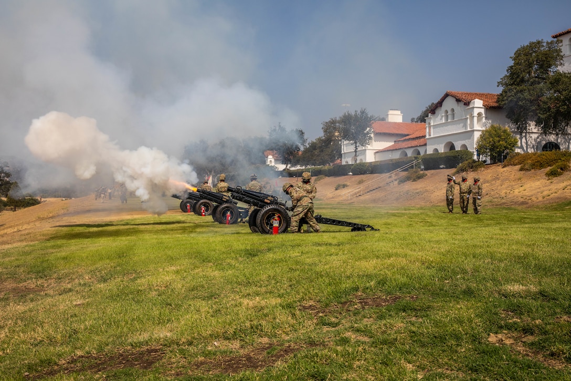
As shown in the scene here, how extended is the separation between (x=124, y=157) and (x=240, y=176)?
16962 mm

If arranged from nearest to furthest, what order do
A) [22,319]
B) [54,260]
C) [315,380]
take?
[315,380] < [22,319] < [54,260]

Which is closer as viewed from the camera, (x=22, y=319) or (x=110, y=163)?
(x=22, y=319)

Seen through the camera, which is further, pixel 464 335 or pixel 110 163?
pixel 110 163

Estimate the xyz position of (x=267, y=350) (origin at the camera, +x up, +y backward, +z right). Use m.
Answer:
(-1.59, -4.91, -0.18)

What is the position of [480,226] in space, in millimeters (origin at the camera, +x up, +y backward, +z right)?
(-1116, -15156, 6024)

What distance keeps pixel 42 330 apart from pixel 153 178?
14.4 m

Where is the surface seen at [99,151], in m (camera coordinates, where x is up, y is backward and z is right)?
(1.50, -18.97, -7.18)

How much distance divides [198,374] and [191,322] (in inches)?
56.3

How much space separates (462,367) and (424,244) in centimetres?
625

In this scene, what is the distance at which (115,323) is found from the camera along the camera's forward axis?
5973 millimetres

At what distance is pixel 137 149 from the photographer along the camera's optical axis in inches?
779

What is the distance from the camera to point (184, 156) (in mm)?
28359

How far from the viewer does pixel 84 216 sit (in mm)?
28609

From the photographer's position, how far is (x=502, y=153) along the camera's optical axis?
1582 inches

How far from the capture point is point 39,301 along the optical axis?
24.4 ft

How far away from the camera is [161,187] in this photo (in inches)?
828

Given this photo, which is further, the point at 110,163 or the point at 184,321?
the point at 110,163

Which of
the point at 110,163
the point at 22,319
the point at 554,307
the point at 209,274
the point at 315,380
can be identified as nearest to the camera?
the point at 315,380

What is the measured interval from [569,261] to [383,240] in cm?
428

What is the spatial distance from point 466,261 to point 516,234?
438 centimetres

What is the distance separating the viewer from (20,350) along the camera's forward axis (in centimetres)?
530

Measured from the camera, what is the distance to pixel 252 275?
8.09 meters
